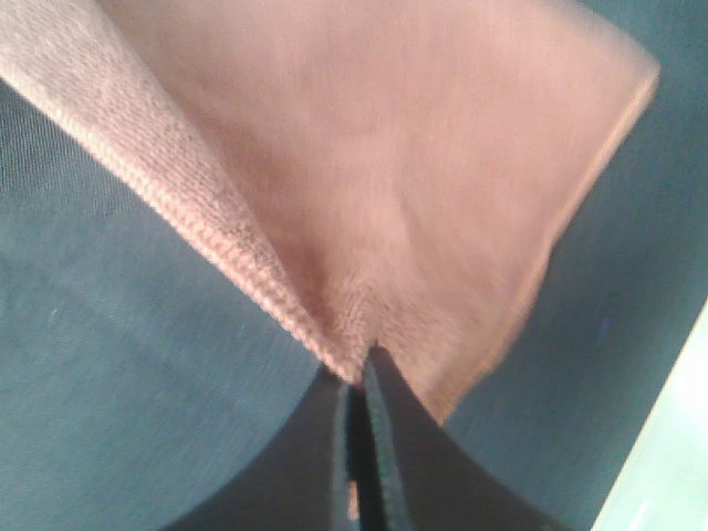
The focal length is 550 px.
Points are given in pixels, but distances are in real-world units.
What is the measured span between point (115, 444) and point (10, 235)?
0.121 m

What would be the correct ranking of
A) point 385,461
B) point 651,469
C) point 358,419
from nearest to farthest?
point 385,461 → point 358,419 → point 651,469

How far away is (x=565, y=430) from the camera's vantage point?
27.3cm

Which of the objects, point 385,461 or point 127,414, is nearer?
point 385,461

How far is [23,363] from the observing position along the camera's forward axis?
0.289m

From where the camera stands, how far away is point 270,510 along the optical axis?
0.063 meters

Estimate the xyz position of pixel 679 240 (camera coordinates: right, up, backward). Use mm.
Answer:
(160, 3, -275)

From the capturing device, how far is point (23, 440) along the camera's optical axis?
0.289m

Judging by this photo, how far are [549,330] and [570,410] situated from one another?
40 millimetres

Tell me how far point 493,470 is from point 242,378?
132mm

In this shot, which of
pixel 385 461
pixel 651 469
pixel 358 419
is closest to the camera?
pixel 385 461

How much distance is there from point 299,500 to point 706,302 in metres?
0.273

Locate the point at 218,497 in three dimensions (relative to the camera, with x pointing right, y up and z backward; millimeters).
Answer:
(-16, -30, -66)

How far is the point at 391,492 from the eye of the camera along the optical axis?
0.068 m

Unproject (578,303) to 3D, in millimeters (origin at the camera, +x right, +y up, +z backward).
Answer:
(111, -28, -276)

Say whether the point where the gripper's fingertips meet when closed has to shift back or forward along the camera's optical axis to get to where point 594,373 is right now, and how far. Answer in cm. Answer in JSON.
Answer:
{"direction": "forward", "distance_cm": 15.4}

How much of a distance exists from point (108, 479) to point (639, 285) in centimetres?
28.3

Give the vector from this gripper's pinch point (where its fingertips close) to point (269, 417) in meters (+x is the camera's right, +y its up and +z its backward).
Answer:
(-0.043, -0.055, -0.159)

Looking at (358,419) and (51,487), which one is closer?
(358,419)

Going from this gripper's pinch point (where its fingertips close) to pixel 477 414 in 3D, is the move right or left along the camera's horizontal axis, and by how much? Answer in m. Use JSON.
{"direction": "right", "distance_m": 0.060}

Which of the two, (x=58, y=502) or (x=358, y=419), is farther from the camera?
(x=58, y=502)

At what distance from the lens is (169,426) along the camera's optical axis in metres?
0.282

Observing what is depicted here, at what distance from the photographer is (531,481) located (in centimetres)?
27.3

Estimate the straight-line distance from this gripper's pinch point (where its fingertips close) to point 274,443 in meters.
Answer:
0.041

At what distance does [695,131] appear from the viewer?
0.278 metres

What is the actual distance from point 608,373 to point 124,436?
0.801ft

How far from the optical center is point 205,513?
62 mm
